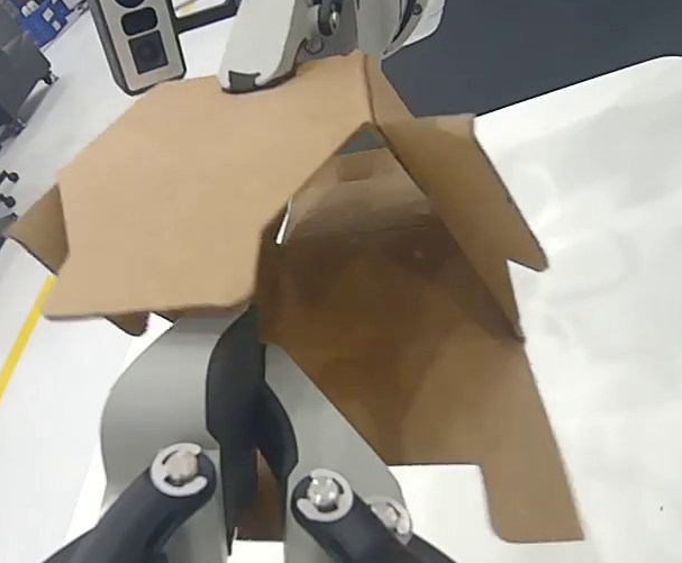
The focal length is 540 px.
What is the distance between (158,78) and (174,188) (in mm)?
180

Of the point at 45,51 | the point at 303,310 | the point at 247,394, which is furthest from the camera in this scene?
the point at 45,51

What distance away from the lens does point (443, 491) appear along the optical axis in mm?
366

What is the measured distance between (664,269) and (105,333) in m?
1.755

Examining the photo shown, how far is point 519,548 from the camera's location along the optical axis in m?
0.325

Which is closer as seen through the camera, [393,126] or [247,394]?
[247,394]

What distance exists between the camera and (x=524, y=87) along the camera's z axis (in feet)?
3.808

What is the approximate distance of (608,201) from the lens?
1.531 ft

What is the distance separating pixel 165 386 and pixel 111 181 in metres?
0.062

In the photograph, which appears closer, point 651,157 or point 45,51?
point 651,157

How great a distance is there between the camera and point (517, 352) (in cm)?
16.8

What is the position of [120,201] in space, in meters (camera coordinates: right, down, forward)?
(-0.050, -0.019, 0.120)

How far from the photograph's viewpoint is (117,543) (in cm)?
6.9

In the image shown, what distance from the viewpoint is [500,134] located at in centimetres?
56.9

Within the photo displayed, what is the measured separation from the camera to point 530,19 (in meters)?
1.061

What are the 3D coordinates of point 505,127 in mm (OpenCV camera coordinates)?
(157, -148, 572)

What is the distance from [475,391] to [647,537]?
226 millimetres

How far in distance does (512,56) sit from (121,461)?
1175 mm

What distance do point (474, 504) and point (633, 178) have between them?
0.955 feet

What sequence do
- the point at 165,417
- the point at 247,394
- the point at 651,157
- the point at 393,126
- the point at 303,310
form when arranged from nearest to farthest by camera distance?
1. the point at 165,417
2. the point at 247,394
3. the point at 393,126
4. the point at 303,310
5. the point at 651,157

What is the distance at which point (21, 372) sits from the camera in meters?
1.862

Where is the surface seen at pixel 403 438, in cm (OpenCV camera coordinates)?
(1.8, 4.5, 15.4)

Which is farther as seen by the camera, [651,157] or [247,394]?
[651,157]
